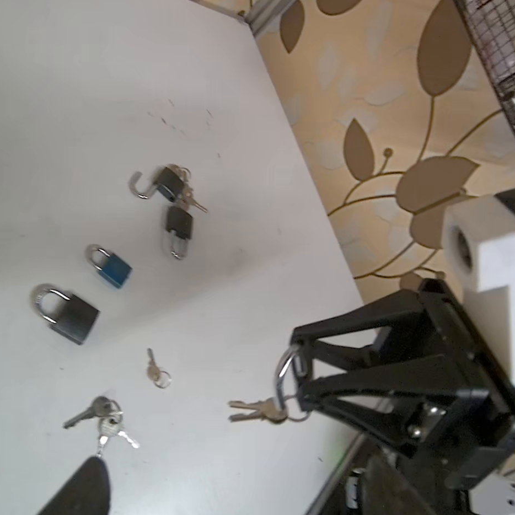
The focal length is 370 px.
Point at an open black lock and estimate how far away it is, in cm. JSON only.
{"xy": [166, 184], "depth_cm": 43.1}
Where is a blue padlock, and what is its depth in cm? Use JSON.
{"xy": [112, 269], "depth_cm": 35.3}
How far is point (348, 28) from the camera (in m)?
0.684
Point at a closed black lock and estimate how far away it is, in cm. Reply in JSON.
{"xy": [180, 225], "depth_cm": 42.7}
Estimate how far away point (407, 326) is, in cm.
22.6
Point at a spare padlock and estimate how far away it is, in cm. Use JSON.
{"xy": [65, 314], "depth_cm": 30.9}
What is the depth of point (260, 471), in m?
0.411
